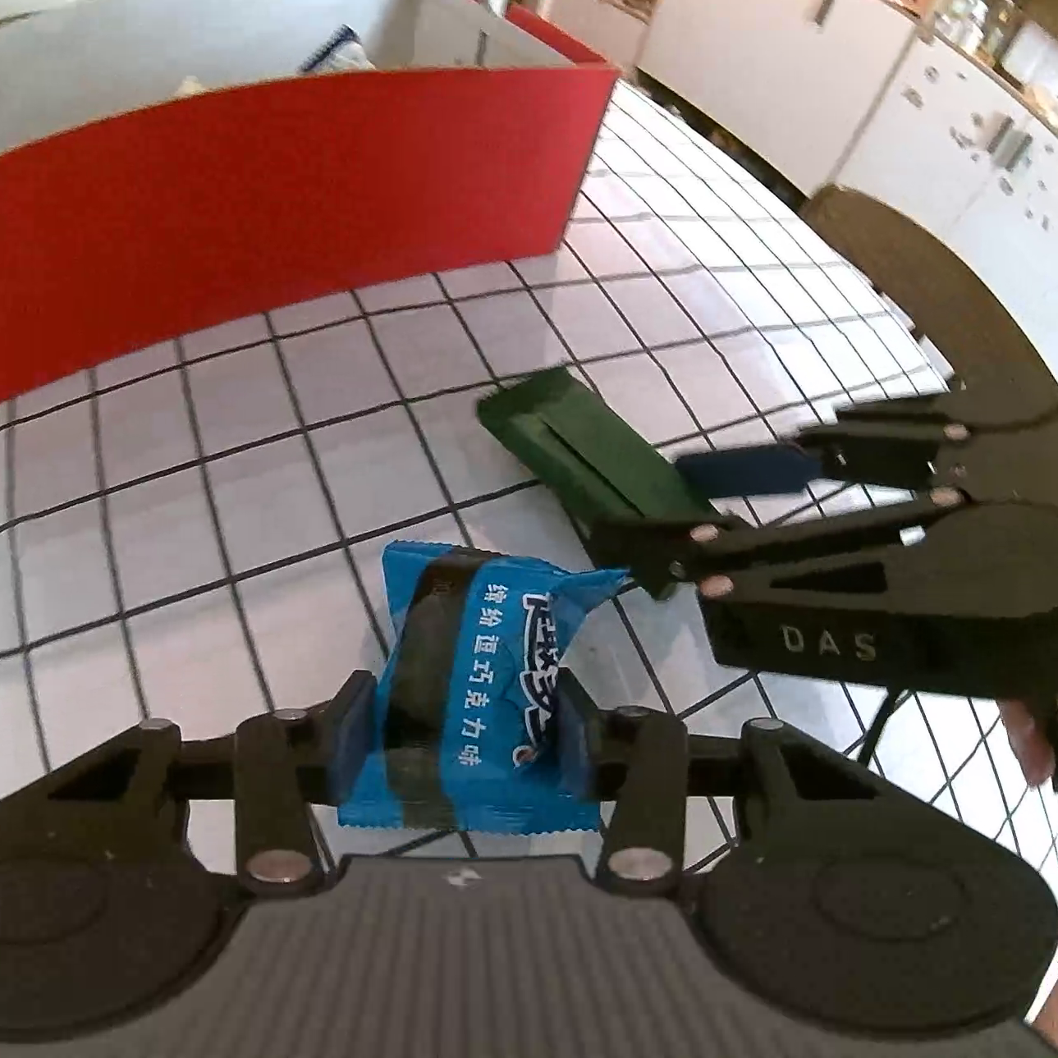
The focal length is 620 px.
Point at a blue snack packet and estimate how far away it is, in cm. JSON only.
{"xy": [464, 752], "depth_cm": 12.7}
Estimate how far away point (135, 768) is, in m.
0.08
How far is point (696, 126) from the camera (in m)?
1.88
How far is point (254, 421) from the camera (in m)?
0.21
